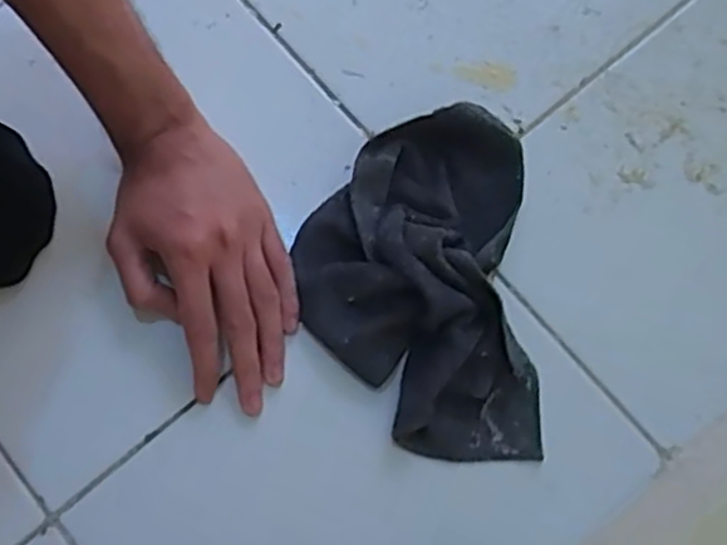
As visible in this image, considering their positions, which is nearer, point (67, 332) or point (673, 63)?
point (67, 332)

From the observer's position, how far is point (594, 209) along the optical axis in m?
0.522

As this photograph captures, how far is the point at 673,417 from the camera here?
485mm

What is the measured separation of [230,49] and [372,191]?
0.480 feet

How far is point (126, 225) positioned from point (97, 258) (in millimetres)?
47

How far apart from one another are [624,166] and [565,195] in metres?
0.044

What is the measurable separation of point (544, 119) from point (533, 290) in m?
0.117

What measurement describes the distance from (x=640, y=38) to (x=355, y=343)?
0.962ft

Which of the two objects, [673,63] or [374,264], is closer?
[374,264]

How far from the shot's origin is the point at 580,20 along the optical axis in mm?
556

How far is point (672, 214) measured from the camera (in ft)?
1.714

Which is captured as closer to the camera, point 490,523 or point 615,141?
point 490,523

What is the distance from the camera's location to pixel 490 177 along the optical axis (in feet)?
1.682

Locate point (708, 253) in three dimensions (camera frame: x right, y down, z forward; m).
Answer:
(0.223, -0.013, 0.516)

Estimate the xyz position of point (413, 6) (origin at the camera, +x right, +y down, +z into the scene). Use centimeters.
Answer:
(3.5, -18.5, 55.3)

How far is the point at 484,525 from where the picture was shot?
45.6 cm

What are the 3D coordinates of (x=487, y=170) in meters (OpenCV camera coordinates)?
(0.080, -0.066, 0.513)

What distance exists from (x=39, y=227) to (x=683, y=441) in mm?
416

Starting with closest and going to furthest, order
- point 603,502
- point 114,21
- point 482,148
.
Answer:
point 114,21 < point 603,502 < point 482,148

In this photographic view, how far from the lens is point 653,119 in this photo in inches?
21.03

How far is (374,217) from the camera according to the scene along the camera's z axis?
1.599ft

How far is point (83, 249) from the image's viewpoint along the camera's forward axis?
0.499 meters

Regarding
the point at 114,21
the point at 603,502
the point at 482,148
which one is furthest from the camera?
the point at 482,148
